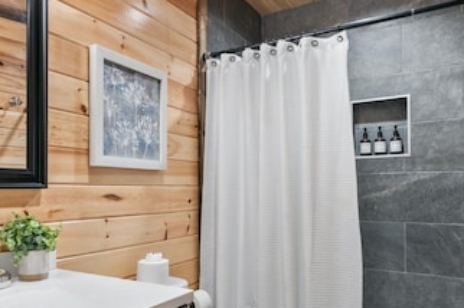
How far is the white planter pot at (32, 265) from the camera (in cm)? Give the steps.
Edges: (17, 265), (50, 265)
Actual size ≈ 9.9 cm
Apparent size = 50 - 17 = 33 px
Focal length ≈ 420 px
Distance from the camera = focal length · actual size / apparent size = 420 · 9.9 / 33 = 126.0 cm
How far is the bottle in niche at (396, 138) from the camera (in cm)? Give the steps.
Edges: (394, 125), (396, 154)
Actual size ≈ 17.6 cm
Apparent size = √((396 - 394)² + (154 - 125)²) = 29 px
Distance from the camera = focal length · actual size / apparent size = 420 · 17.6 / 29 = 254.9 cm
